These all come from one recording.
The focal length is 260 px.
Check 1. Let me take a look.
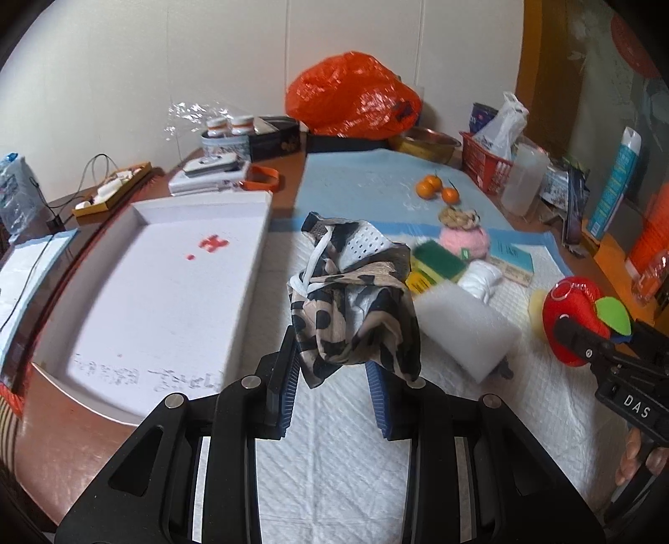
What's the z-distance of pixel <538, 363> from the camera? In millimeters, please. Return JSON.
{"value_mm": 200}
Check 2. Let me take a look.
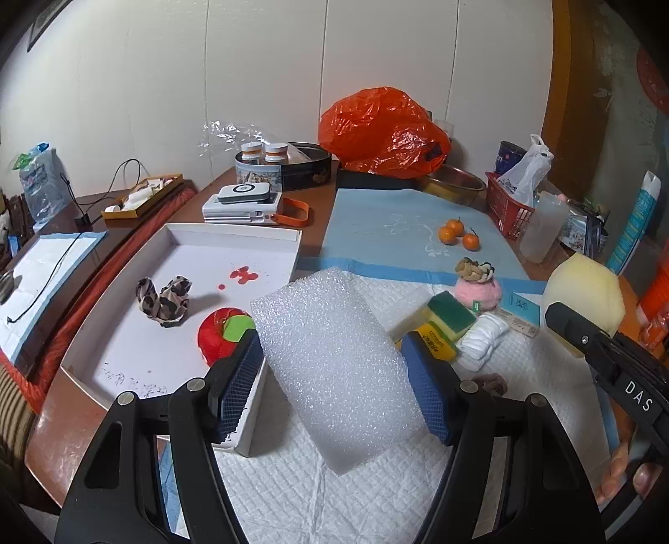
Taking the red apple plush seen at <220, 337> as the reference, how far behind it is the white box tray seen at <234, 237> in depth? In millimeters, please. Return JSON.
{"value_mm": 169}
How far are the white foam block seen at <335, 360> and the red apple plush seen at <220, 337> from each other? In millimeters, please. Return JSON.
{"value_mm": 153}
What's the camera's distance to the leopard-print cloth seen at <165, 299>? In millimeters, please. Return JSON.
{"value_mm": 260}
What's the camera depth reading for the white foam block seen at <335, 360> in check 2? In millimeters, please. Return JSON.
{"value_mm": 105}
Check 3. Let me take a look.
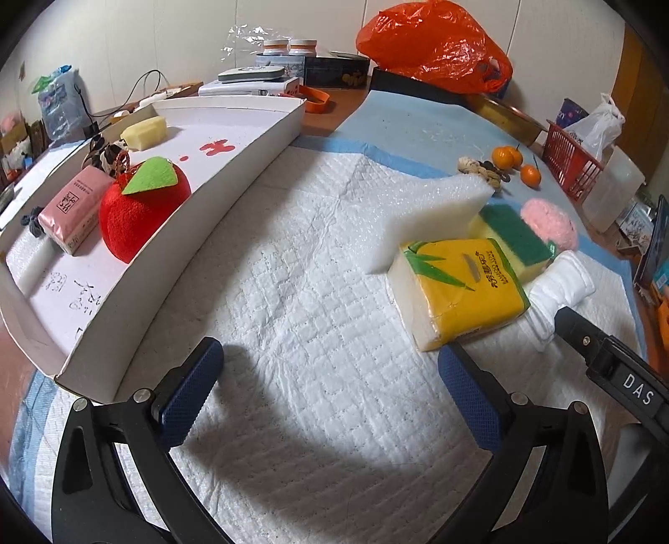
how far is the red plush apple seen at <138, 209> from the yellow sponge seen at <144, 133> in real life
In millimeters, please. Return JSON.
{"value_mm": 208}
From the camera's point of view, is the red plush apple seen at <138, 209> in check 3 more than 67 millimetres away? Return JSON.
{"value": true}
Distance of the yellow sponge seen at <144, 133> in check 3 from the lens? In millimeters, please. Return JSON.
{"value_mm": 209}
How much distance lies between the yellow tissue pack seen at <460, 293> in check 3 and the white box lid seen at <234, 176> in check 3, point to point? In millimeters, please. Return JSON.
{"value_mm": 148}
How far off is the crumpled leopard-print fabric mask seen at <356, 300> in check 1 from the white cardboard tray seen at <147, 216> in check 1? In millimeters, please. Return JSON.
{"value_mm": 417}
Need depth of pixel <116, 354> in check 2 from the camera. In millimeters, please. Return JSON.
{"value_mm": 223}
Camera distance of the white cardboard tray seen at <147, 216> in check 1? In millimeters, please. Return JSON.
{"value_mm": 338}
